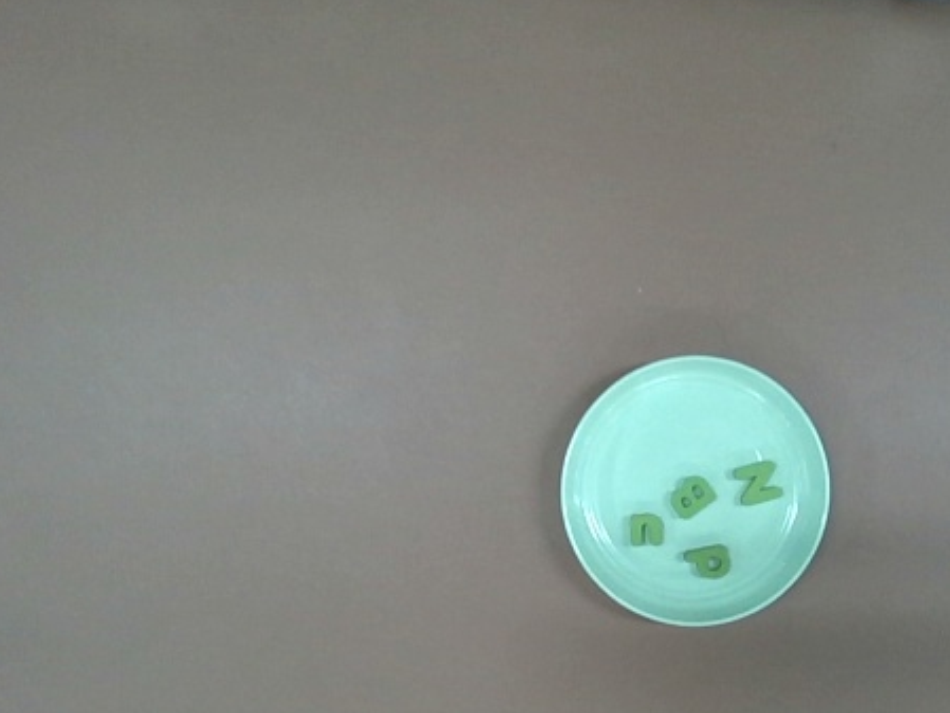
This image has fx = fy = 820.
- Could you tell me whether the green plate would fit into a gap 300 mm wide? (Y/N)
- Y
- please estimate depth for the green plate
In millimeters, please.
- approximately 625 mm
